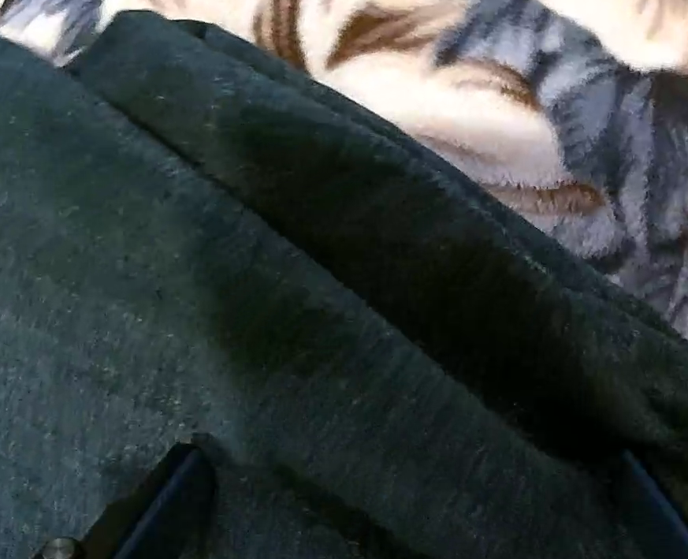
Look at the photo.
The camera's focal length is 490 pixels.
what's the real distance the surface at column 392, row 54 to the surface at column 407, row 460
~9.2 cm.
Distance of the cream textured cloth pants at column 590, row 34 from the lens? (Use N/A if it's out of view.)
N/A
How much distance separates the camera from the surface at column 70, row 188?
~10.7 cm.
